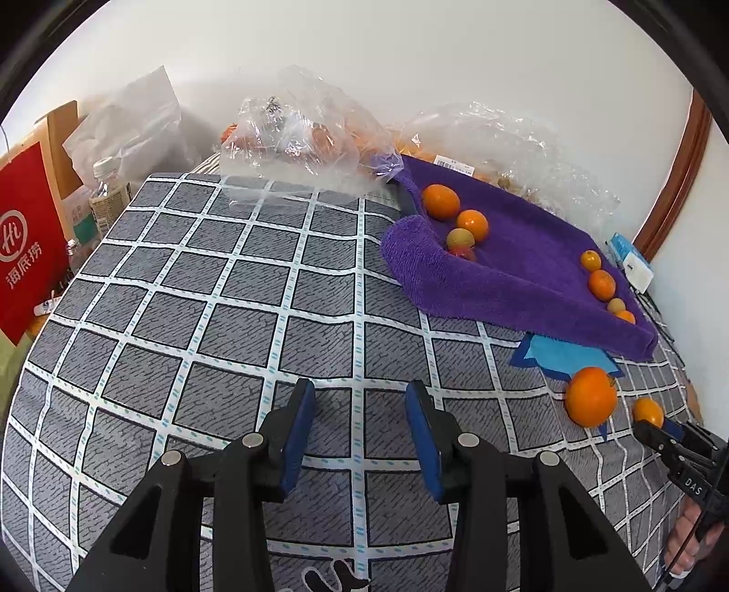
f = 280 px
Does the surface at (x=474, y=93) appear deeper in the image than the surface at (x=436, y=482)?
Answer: Yes
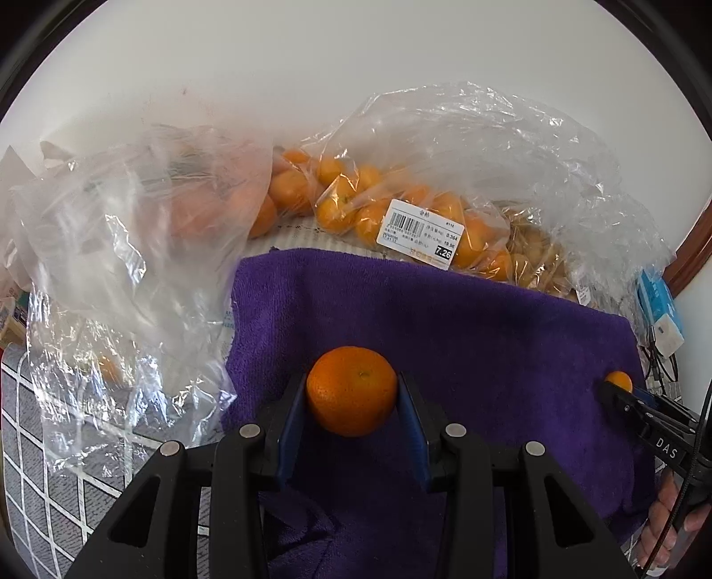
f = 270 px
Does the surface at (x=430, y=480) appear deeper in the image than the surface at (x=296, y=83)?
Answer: No
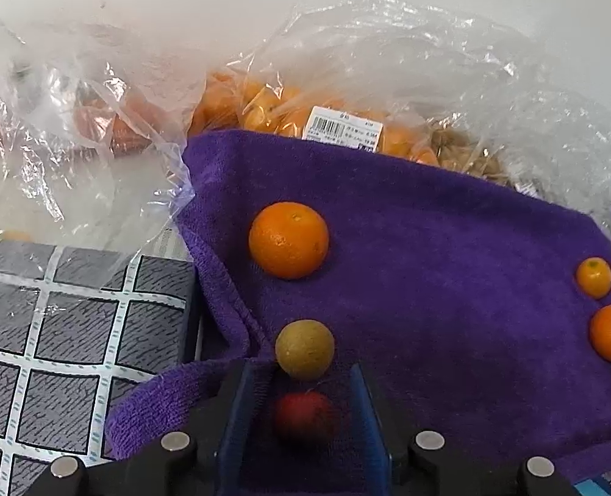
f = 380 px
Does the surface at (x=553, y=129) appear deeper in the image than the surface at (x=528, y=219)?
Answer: Yes
